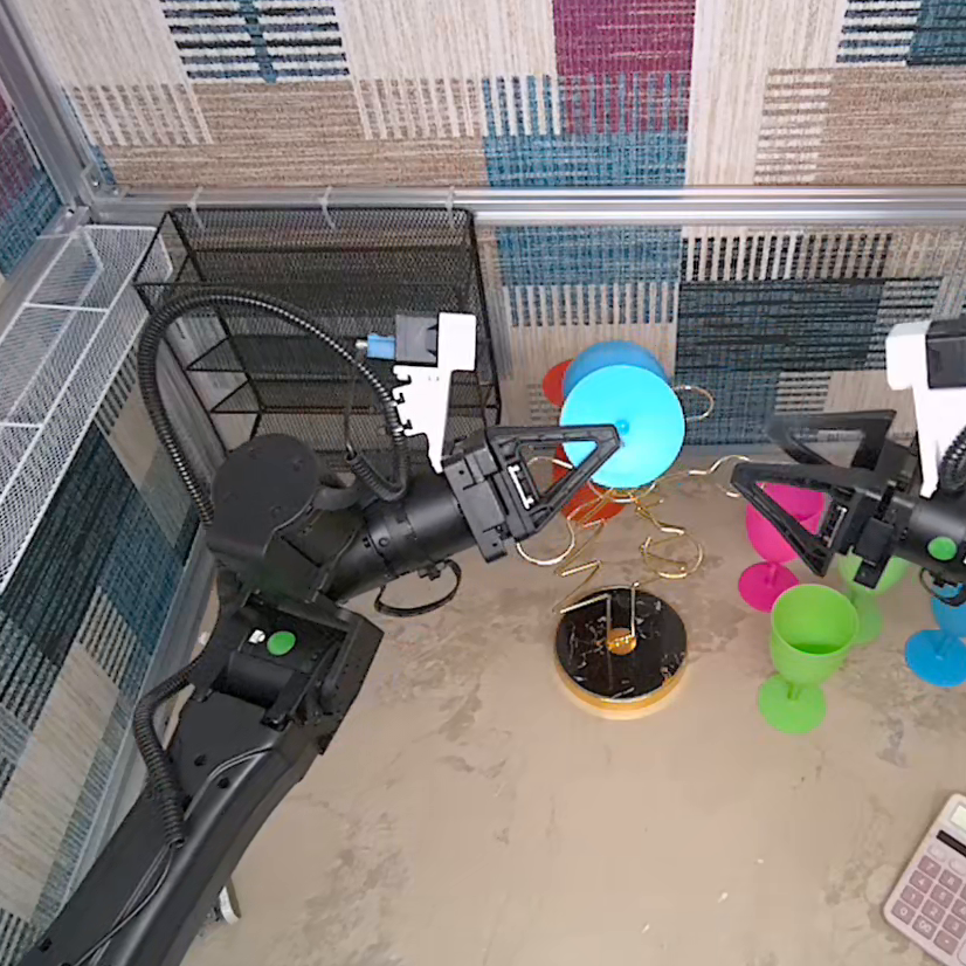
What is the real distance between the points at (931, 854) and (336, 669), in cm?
62.9
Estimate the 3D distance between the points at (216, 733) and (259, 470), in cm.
14.1
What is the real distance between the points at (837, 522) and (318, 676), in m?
0.299
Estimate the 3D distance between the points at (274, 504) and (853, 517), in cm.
30.3
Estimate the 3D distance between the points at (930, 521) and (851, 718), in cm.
51.5
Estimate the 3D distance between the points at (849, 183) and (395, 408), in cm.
66.8
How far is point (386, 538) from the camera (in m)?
0.513
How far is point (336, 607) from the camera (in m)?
0.495
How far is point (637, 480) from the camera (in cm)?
54.8
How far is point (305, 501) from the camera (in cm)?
44.3
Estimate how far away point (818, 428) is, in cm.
56.8
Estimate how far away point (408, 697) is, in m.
0.995
